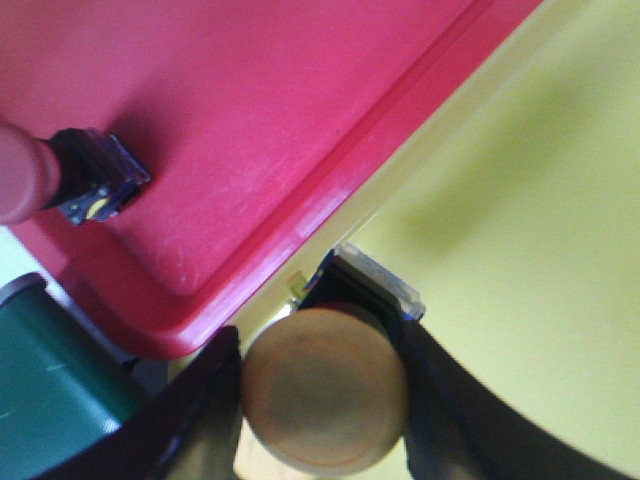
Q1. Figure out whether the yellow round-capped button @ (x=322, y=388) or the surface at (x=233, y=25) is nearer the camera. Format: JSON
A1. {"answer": "yellow round-capped button @ (x=322, y=388)"}

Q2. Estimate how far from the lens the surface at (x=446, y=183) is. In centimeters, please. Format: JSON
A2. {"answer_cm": 23.0}

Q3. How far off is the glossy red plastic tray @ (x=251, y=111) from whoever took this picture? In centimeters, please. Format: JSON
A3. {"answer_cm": 24.2}

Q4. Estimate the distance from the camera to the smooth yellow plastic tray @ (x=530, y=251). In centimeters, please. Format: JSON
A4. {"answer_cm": 22.5}

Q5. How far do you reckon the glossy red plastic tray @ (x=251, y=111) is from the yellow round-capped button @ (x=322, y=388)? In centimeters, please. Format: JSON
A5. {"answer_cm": 17.5}

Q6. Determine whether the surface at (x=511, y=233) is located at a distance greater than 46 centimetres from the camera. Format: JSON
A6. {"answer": false}

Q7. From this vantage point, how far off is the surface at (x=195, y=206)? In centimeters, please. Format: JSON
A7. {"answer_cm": 25.3}

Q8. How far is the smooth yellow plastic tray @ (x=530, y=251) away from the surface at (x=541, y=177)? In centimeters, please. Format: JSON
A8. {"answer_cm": 3.4}

